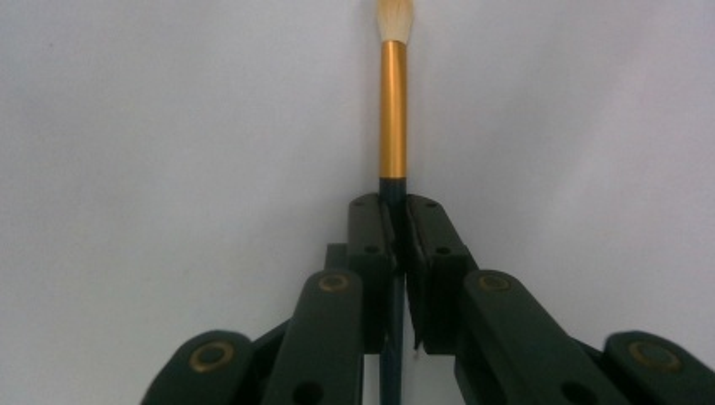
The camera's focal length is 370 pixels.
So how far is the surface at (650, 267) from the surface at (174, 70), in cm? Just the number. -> 16
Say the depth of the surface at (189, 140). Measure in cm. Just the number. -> 10
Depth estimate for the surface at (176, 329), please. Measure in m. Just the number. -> 0.11
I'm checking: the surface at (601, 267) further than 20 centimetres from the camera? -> No
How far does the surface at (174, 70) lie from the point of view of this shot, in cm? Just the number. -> 10
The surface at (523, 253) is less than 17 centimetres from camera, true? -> Yes
